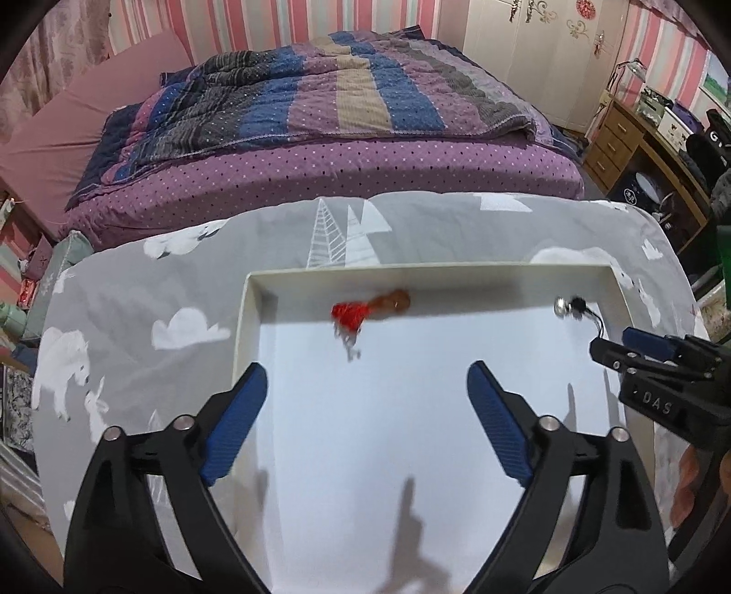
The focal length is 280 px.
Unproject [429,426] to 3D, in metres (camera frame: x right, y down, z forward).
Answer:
(0.043, 0.090, 0.170)

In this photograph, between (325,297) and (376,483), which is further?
(325,297)

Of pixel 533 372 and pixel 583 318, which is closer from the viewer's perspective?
pixel 533 372

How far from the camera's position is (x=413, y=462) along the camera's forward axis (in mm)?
159

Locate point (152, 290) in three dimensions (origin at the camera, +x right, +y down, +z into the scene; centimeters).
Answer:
(-19.9, -0.1, 21.0)

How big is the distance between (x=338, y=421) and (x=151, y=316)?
0.185 meters

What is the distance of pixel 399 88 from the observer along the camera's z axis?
0.871m

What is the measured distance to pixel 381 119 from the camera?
0.747 metres

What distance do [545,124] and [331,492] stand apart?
1261mm

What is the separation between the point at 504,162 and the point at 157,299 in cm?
94.3

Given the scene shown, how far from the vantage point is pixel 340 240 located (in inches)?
9.45

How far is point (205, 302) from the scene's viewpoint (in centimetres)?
20.8

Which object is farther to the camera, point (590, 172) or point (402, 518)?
point (590, 172)

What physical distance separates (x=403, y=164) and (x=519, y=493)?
0.793 meters

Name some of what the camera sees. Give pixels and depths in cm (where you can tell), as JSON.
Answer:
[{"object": "white tray", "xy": [250, 320], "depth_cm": 18.3}, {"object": "red knotted cord", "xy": [370, 309]}]

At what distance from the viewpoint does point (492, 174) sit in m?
0.772

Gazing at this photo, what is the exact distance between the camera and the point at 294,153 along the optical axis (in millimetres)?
741

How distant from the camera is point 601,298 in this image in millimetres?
211
